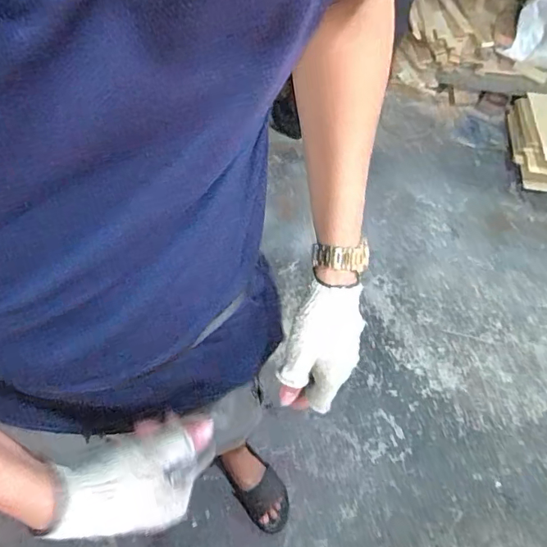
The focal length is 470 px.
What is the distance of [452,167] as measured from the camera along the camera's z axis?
5.853 ft

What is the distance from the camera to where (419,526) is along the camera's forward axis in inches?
45.09

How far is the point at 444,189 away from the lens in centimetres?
171.4

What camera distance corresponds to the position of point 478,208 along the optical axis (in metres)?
1.676

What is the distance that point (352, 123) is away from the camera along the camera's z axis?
402 millimetres

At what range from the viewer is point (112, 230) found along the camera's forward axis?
0.255 m

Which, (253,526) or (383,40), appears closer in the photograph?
(383,40)

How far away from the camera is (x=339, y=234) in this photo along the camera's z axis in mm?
423

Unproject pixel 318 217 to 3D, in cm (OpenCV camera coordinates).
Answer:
(3.8, -5.0, 44.3)

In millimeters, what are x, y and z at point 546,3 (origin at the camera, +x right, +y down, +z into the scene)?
(877, -880, 1724)

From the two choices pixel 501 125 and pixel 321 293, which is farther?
pixel 501 125

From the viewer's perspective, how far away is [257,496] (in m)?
1.136

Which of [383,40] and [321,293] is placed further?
[321,293]

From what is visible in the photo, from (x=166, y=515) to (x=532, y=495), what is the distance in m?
1.124

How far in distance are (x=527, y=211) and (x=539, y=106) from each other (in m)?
0.392

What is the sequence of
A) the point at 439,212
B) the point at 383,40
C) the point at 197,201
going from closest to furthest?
the point at 197,201
the point at 383,40
the point at 439,212

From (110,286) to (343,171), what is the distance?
0.224 meters

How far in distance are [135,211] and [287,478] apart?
3.533ft

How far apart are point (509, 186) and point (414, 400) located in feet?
2.765

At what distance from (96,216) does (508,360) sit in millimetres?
1366

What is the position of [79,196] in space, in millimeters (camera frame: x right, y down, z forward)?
(-96, -38, 223)

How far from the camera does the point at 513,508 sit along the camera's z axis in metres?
1.173

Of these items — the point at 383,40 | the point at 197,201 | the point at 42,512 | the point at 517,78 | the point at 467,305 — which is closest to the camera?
the point at 197,201
